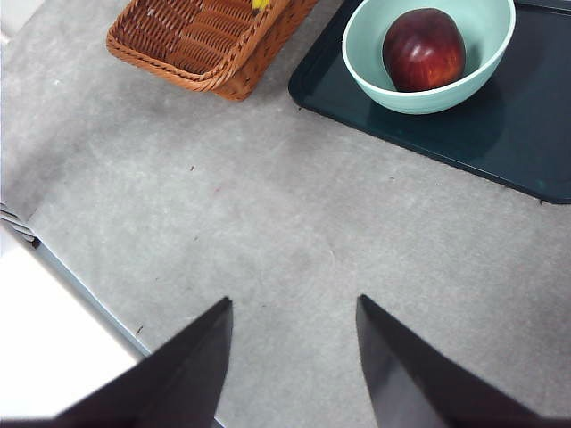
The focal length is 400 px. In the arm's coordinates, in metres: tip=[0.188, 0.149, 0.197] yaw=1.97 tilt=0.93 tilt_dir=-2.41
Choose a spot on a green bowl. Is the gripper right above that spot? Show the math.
Green bowl: pixel (420, 94)
Going straight down, the gripper lands at: (395, 373)
Gap right in the picture ~ 0.046 m
Gap up in the picture ~ 0.169 m
Picture right, in the arm's axes = (cos(yaw), sin(yaw)) = (cos(1.97), sin(1.97)) = (-0.389, 0.921)
Picture up, in the arm's axes = (-sin(yaw), cos(yaw)) = (-0.921, -0.389)
Move = gap right * picture right + gap up * picture up = 0.046 * (-0.389, 0.921) + 0.169 * (-0.921, -0.389) = (-0.174, -0.023) m
New position = tip + move = (0.188, 0.149) + (-0.174, -0.023) = (0.014, 0.126) m
Distance to move = sqrt((-0.174)**2 + (-0.023)**2) = 0.176 m
Lined up (within 0.02 m)? 0.176 >= 0.02, so no
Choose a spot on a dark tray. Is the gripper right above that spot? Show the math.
Dark tray: pixel (500, 134)
Going straight down, the gripper lands at: (395, 373)
Gap right in the picture ~ 0.096 m
Gap up in the picture ~ 0.163 m
Picture right, in the arm's axes = (cos(yaw), sin(yaw)) = (cos(1.97), sin(1.97)) = (-0.389, 0.921)
Picture up, in the arm's axes = (-sin(yaw), cos(yaw)) = (-0.921, -0.389)
Move = gap right * picture right + gap up * picture up = 0.096 * (-0.389, 0.921) + 0.163 * (-0.921, -0.389) = (-0.187, 0.025) m
New position = tip + move = (0.188, 0.149) + (-0.187, 0.025) = (0.001, 0.174) m
Distance to move = sqrt((-0.187)**2 + 0.025**2) = 0.189 m
Lined up (within 0.02 m)? 0.189 >= 0.02, so no
